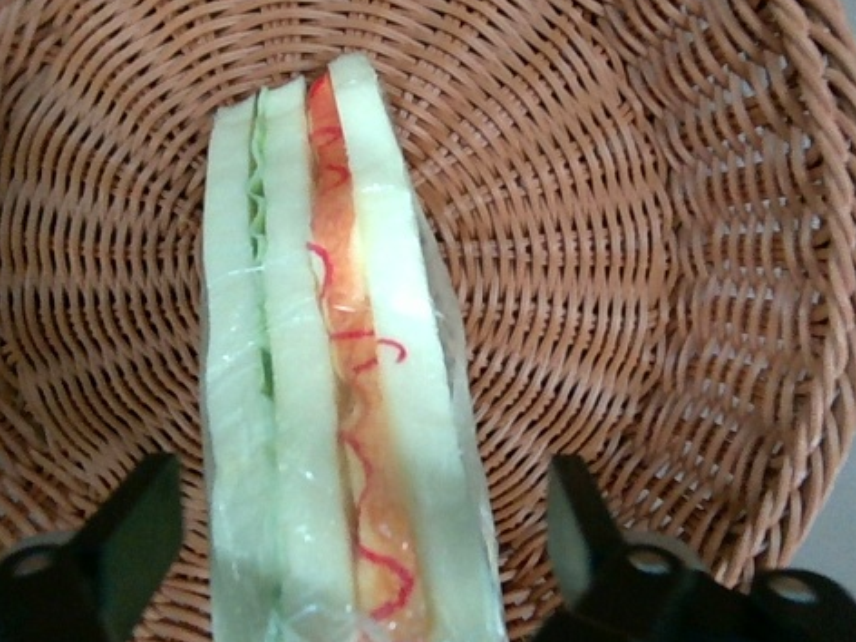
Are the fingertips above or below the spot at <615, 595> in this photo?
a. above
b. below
a. above
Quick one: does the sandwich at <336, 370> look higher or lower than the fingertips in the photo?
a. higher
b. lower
a. higher
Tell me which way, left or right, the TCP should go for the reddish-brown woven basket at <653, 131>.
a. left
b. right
b. right
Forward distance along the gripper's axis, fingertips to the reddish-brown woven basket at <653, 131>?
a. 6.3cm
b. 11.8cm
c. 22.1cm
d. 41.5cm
a. 6.3cm
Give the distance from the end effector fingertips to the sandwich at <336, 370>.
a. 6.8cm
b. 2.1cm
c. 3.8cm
c. 3.8cm
